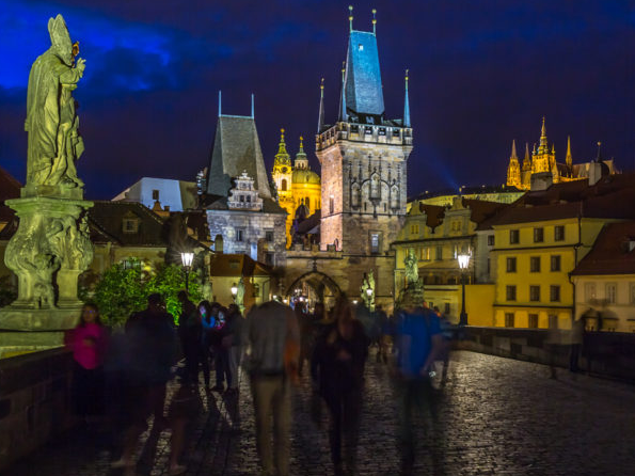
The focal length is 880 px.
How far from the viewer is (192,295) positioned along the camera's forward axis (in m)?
31.7

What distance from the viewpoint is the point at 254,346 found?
8588 millimetres

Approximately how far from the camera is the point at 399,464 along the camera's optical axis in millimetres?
8731

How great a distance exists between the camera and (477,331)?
28647 mm

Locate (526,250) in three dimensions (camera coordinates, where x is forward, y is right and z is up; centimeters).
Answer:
(5921, 1428, -83)

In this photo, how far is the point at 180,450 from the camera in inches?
336

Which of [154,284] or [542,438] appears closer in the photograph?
[542,438]

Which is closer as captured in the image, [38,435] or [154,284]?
[38,435]

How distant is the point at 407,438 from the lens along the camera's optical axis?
28.7ft

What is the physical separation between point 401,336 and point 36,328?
18.6ft

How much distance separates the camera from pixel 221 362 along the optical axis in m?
16.4

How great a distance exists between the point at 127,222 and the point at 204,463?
54.8 metres

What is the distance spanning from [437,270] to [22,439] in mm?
65399

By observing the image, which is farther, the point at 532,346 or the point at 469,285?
the point at 469,285

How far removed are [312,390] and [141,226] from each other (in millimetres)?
48616

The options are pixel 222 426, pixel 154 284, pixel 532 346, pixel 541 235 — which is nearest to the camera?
pixel 222 426

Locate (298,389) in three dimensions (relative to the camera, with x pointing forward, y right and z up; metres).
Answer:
(16.20, -0.35, -2.78)

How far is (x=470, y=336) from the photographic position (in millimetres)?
28509

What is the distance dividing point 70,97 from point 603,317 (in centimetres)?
1415

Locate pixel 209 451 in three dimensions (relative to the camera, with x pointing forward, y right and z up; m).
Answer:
(9.82, -1.19, -2.37)

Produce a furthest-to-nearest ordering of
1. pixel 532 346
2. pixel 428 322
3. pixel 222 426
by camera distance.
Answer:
pixel 532 346 > pixel 222 426 > pixel 428 322

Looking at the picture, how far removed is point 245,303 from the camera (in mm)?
69429

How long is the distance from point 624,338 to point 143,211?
167 feet
